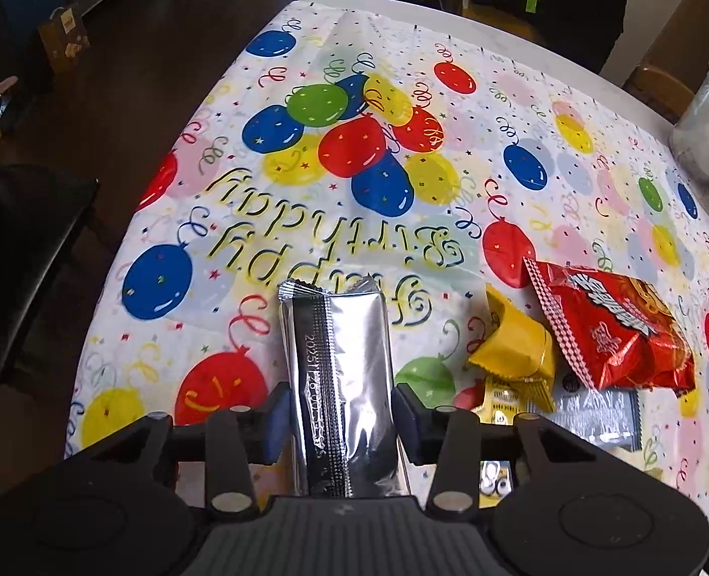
Question: How far off is the surface at column 55, row 484 from the balloon tablecloth at column 398, row 91 (centimeters)?
Answer: 31.4

Question: How far off is the surface at column 297, row 351 from the long silver foil snack packet at column 340, row 369 (centimeters)?
Answer: 1.8

Question: How far off is the surface at column 584, row 467 from the surface at column 279, row 345 (centimeters)?
Answer: 14.4

Question: How far off is the surface at column 128, row 83 from the surface at column 464, row 190 (centimeters)?
Answer: 165.1

Question: Compute the depth of the balloon tablecloth at column 398, row 91 in camera coordinates. (Unit: centimeters)
Answer: 27.4

